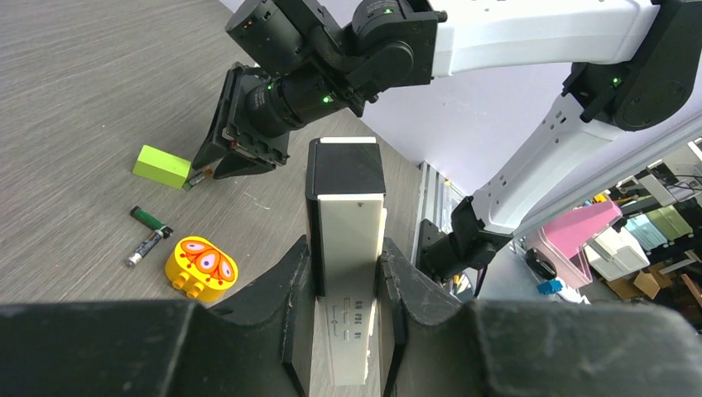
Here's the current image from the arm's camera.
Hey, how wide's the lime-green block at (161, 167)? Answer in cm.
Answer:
Roughly 3.3 centimeters
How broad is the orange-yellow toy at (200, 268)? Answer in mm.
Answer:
Roughly 58 millimeters
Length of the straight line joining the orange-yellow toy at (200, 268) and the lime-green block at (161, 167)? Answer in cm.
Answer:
Roughly 12.3 centimeters
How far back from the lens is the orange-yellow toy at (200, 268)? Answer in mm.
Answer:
Roughly 329 millimeters
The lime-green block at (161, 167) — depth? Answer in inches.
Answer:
Roughly 14.7 inches
